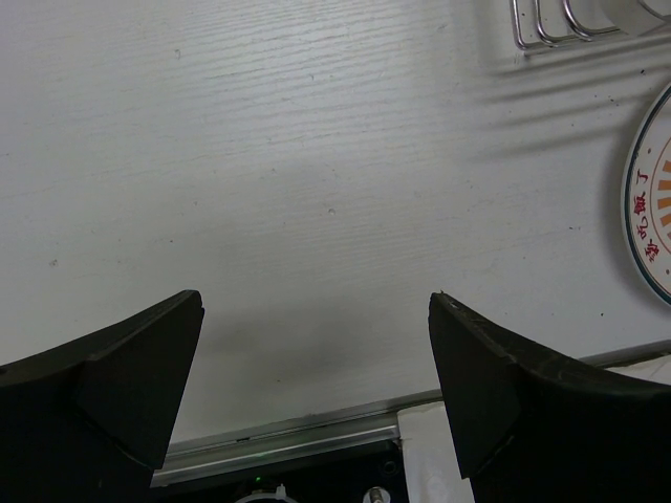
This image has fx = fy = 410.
* **jaw tips to the round grey-rimmed orange-centred plate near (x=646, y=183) forward along the gripper's pointing direction:** 12cm
* **the round grey-rimmed orange-centred plate left/right of gripper:** right
